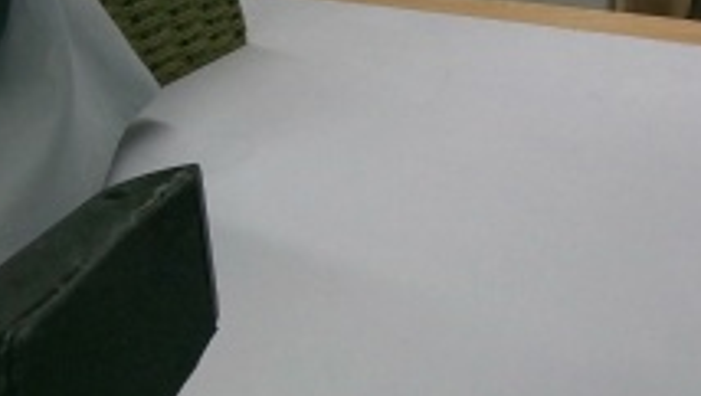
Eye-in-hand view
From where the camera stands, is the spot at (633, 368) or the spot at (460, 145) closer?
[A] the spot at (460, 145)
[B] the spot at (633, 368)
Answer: B
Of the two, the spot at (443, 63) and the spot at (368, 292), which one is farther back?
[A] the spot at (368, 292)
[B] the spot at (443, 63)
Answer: B
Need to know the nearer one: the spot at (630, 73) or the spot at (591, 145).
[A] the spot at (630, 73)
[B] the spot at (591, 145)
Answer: B
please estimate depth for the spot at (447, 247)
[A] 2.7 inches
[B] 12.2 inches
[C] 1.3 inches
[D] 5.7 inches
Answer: B
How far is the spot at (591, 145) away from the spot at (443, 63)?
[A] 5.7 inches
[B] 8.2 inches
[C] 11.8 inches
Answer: A
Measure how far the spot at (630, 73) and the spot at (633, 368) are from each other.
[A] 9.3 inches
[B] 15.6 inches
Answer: A
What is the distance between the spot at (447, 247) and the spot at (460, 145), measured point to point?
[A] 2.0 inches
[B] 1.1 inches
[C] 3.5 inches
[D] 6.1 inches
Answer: C
